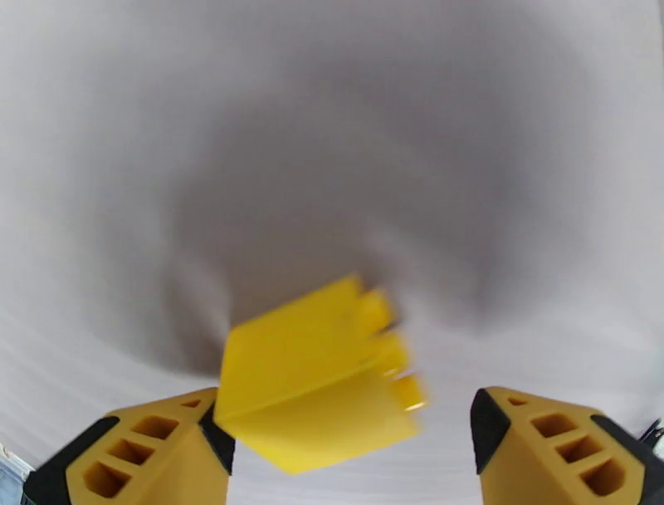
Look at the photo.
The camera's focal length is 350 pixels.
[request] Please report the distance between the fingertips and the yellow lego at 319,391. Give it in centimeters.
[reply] 3.6 centimeters
